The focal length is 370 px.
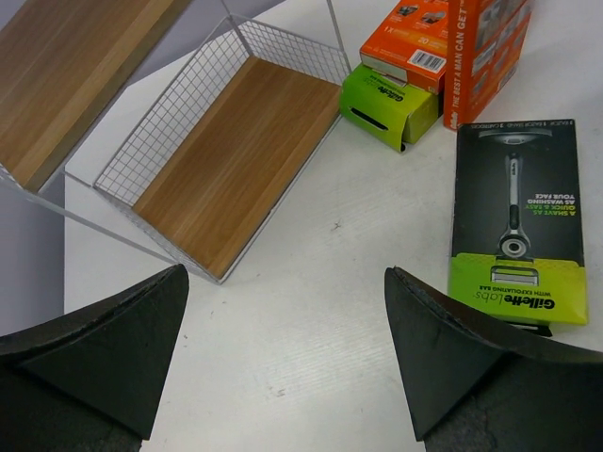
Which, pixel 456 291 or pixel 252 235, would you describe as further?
pixel 252 235

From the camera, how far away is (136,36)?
0.244 m

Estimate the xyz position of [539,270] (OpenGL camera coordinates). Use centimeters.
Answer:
(19.1, -3.2, -29.1)

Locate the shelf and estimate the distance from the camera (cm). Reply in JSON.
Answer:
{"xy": [236, 160], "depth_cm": 48.8}

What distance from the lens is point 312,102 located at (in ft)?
1.584

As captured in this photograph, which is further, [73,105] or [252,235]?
[252,235]

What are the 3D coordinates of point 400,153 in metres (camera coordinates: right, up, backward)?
(0.117, 0.088, -0.428)

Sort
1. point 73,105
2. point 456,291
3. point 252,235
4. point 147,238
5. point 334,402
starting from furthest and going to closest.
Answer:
point 147,238 → point 252,235 → point 334,402 → point 456,291 → point 73,105

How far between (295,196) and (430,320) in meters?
0.364

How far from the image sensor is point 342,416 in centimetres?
34.9

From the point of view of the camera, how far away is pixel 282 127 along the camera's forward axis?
483mm

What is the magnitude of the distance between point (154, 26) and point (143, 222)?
0.302 meters

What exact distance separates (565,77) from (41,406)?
20.04 inches

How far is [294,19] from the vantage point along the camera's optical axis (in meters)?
0.568

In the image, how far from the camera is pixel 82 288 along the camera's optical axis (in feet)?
1.686

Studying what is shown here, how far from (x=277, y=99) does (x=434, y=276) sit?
0.310 m

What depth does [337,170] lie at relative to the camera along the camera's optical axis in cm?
44.8

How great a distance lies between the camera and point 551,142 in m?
0.322

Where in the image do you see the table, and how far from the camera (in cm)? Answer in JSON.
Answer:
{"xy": [311, 330], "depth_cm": 38.9}
